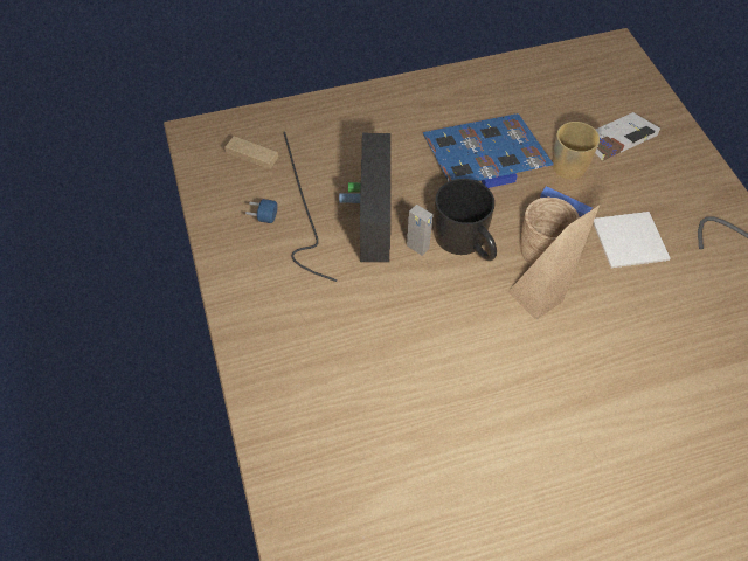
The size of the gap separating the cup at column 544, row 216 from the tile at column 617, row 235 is 5.6 cm.
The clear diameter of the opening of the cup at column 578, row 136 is 5.8 cm.
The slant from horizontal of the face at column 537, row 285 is 90°.
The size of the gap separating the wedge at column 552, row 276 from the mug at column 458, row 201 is 4.5 cm.
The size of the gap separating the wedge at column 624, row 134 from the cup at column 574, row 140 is 2.5 cm.
